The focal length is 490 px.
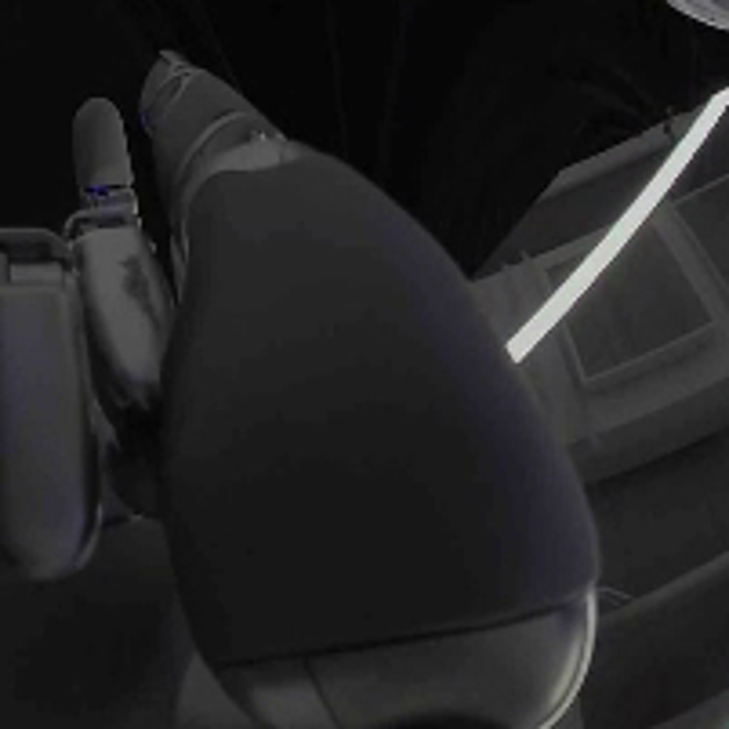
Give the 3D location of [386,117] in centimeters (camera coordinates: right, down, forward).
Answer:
(5.3, -37.0, 89.2)

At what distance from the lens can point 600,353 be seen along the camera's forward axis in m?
2.51

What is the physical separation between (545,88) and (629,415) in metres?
1.55

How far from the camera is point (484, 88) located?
0.98 meters

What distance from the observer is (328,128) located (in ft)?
2.76

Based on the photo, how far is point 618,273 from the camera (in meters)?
2.68

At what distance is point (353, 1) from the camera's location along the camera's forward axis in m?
0.74

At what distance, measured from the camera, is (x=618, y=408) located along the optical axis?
7.431ft

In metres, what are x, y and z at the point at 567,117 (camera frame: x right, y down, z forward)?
(0.559, -0.479, 1.194)

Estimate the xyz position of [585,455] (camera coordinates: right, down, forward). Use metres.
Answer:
(1.060, 0.373, 2.312)

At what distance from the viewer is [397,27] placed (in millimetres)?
805

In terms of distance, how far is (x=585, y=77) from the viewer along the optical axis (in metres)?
1.11

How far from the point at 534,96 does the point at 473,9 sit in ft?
0.93

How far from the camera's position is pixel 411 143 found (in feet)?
3.12
